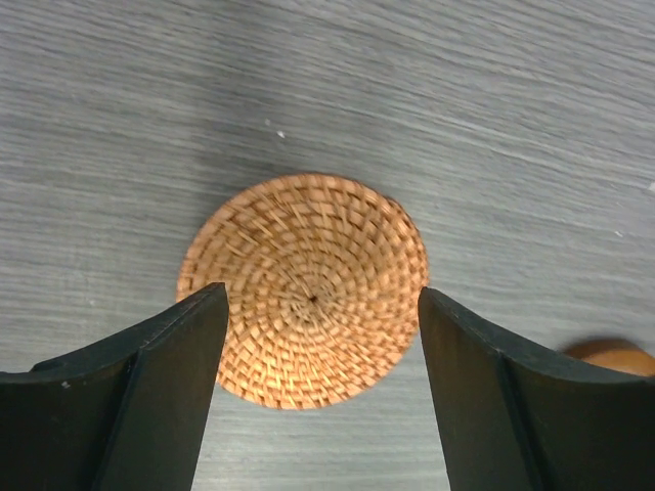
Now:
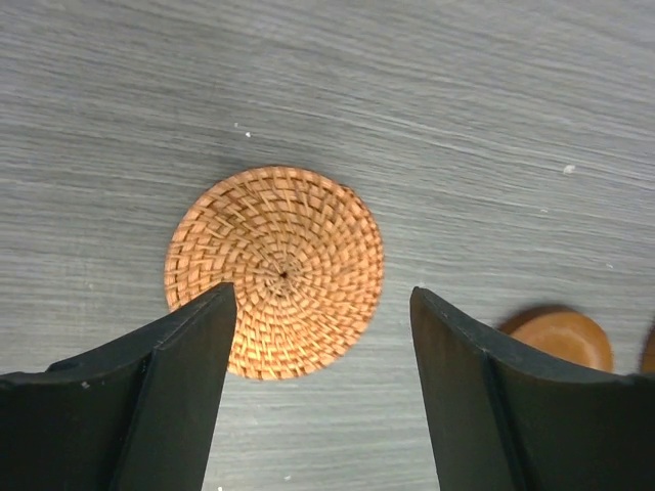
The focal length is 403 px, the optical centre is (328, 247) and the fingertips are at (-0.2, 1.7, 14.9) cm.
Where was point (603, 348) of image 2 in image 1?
out of view
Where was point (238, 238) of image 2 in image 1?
[263, 257]
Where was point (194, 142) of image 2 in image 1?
[217, 141]
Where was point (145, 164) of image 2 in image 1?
[158, 165]
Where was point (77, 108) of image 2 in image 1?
[77, 96]
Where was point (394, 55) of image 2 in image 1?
[465, 42]
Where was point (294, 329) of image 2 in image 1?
[321, 358]
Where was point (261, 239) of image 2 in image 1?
[289, 259]
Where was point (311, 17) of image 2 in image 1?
out of view
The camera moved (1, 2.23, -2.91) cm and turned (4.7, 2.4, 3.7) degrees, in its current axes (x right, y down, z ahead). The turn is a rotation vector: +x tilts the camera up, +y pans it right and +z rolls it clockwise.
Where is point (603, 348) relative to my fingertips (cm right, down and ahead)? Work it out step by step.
Same point in image 1: out of view, so can't triangulate
Estimated depth ~ 25.8 cm
Right of the camera ~ 17.9 cm
Down from the camera ~ 6.6 cm
From the fingertips = (right, down, depth) - fingertips = (17.9, 6.6, 25.8) - (-0.2, 1.7, 14.9) = (18.1, 4.9, 10.9) cm
Between the fingers? no
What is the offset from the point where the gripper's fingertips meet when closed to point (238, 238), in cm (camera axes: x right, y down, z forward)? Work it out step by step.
Same point in image 1: (263, 257)
Lens distortion: small
Corrected for the turn = (263, 257) rotated by (-4.7, -2.4, -3.7) degrees = (247, 295)
Parallax in y = 295 - 238 = 57 px
Pixels from centre = 295 - 247 = 48 px
Depth = (focal length * move down - pixels from centre * move ahead) / parallax = (403 * 2.23 - 48 * (-2.91)) / 57 = (898.69 - (-139.68)) / 57 = 1038.37 / 57 = 18.2 cm
Right of the camera = (x - centre x) * depth / focal length = (238 - 328) * 18.2 / 403 = -4.1 cm
Down from the camera = (y - centre y) * depth / focal length = (238 - 247) * 18.2 / 403 = -0.4 cm
From the fingertips = (right, down, depth) - fingertips = (-4.1, -0.4, 18.2) - (-0.2, 1.7, 14.9) = (-3.9, -2.1, 3.3) cm
Between the fingers? no
